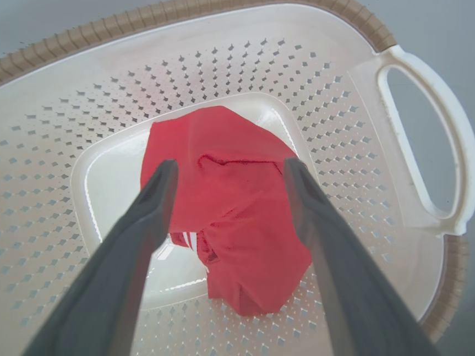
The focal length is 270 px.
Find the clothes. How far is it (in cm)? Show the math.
Location: (239, 218)
Endpoints: (209, 107), (239, 314)
Span in pixels = sqrt((239 - 209)^2 + (314 - 107)^2) = 209 px
Physical span: about 18.1 cm
Distance from the camera = focal length * physical span / span in pixels = 270 * 18.1 / 209 = 23.4 cm
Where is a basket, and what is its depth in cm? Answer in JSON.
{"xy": [151, 15], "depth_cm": 15.3}
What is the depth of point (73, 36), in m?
0.150
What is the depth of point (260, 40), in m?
0.201
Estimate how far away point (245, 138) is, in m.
0.230
